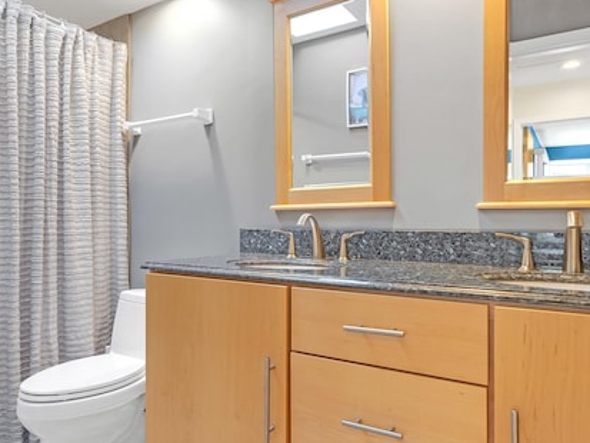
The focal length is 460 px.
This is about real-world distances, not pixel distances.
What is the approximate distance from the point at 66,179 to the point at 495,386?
72.3 inches

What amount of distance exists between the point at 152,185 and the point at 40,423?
4.02 ft

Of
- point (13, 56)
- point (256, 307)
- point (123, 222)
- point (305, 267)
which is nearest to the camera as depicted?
point (256, 307)

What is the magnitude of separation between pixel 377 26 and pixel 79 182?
4.62 ft

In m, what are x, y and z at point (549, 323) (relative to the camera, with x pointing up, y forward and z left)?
(-0.19, 0.87, -0.47)

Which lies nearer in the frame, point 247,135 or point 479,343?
point 479,343

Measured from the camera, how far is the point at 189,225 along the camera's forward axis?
2177mm

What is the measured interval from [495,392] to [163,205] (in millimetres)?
1760

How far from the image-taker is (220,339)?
1.28m

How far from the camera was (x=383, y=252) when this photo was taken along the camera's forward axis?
1664 mm

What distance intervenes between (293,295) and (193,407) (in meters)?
0.50

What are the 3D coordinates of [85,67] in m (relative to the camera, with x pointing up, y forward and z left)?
(0.69, 2.09, 0.96)

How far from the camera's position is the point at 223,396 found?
4.16 feet

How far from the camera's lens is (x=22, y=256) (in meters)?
1.87

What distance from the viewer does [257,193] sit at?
1.98m

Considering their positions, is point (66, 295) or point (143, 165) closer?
point (66, 295)

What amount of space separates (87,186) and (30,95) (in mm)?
431

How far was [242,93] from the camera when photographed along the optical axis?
6.68 ft

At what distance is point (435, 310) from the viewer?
0.98 metres

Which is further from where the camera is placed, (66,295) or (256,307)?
(66,295)

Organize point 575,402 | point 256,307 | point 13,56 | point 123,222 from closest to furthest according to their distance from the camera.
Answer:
point 575,402 → point 256,307 → point 13,56 → point 123,222

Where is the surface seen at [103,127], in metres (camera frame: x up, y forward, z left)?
(0.45, 2.21, 0.93)

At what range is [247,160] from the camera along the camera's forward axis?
2011 mm
